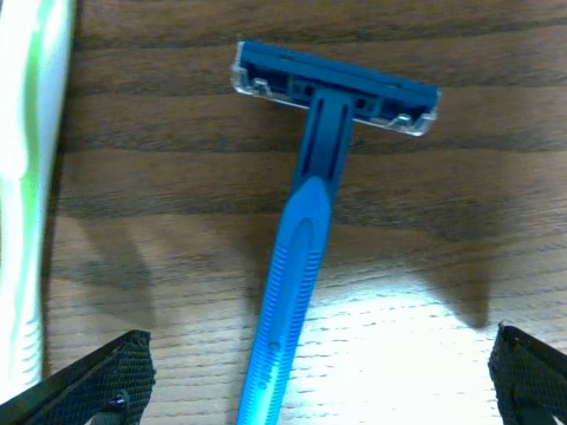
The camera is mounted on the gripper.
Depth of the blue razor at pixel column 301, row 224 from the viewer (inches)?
Roughly 3 inches.

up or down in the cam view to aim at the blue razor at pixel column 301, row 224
Up.

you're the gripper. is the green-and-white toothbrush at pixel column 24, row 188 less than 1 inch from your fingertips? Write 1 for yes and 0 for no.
0

